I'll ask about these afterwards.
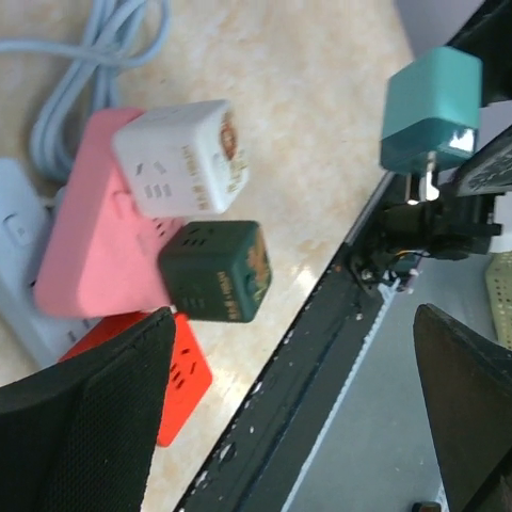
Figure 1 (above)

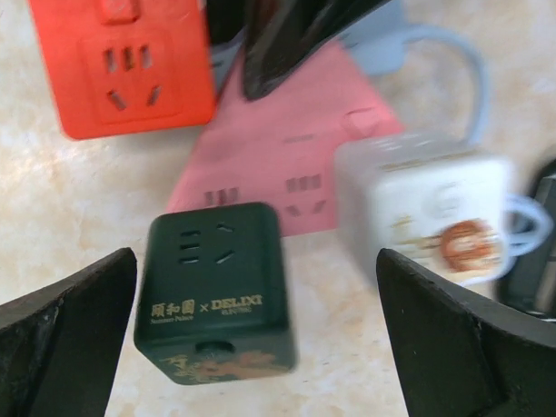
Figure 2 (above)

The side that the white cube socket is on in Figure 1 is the left.
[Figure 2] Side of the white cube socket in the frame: right.
